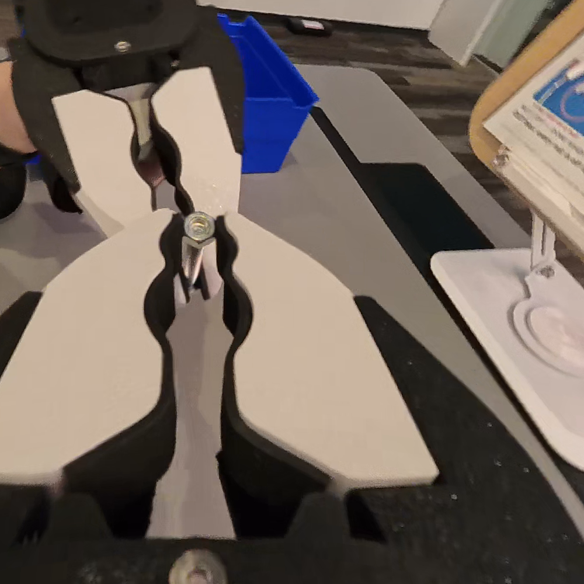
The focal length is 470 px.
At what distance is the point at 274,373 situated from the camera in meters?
0.080

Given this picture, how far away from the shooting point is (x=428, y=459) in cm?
7.2

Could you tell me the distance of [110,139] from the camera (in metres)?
0.162

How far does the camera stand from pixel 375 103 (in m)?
0.751

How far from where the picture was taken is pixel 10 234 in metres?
0.380

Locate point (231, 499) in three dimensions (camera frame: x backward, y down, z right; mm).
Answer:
(-312, 131, -44)

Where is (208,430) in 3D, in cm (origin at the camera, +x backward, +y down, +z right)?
(-33.5, 9.6, -6.4)

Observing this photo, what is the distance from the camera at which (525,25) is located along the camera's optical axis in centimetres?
324.7

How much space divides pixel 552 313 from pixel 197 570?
1.712 ft

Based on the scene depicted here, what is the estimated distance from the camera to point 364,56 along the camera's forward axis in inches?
114.31

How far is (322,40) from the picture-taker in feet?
9.604

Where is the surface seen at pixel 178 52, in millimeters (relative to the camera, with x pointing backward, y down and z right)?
(-181, -100, -48)

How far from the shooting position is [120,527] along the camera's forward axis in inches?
10.98
